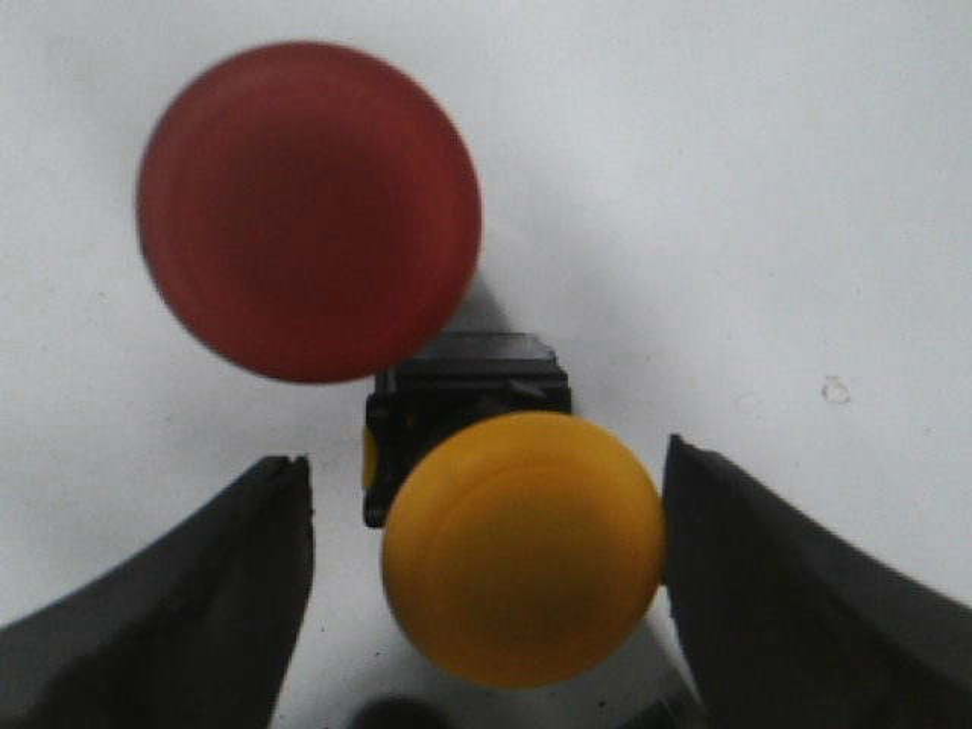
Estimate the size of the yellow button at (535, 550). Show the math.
Actual size ≈ 3.7 cm
Endpoints: (383, 550), (662, 550)
Size in the image = 662 − 383 = 279 px
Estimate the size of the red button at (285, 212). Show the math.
Actual size ≈ 3.7 cm
Endpoints: (138, 212), (479, 212)
Size in the image = 479 − 138 = 341 px
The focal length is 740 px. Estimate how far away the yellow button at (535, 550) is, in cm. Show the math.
Depth = focal length × actual size ÷ size in the image = 740 × 3.7 ÷ 279 = 9.8 cm
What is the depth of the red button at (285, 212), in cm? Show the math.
Depth = focal length × actual size ÷ size in the image = 740 × 3.7 ÷ 341 = 8.0 cm
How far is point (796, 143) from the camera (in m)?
0.172
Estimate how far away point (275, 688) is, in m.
0.102
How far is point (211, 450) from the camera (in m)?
0.162
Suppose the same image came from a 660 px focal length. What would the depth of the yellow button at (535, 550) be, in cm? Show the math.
Depth = focal length × actual size ÷ size in the image = 660 × 3.7 ÷ 279 = 8.8 cm
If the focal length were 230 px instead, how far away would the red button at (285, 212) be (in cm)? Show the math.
Depth = focal length × actual size ÷ size in the image = 230 × 3.7 ÷ 341 = 2.5 cm
